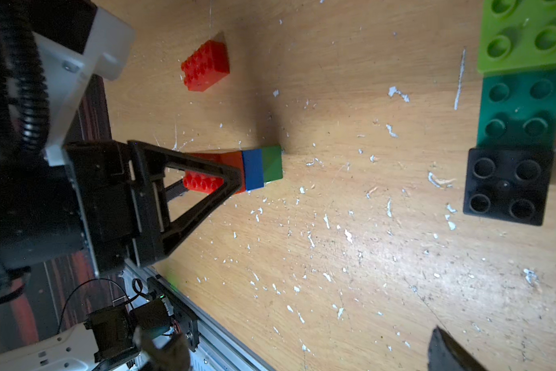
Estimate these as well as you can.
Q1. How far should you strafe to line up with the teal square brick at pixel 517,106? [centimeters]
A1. From here, 10.2 cm to the right.

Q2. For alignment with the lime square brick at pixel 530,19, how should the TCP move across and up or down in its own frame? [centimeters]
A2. It's 9.0 cm to the right and 9.7 cm up.

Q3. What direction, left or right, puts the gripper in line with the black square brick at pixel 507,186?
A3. Confirmed: right.

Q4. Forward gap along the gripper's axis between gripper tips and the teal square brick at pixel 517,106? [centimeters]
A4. The teal square brick at pixel 517,106: 7.1 cm.

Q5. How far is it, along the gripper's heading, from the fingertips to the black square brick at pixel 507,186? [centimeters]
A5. 4.9 cm forward.

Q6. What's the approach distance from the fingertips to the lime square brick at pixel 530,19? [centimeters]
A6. 6.4 cm more.

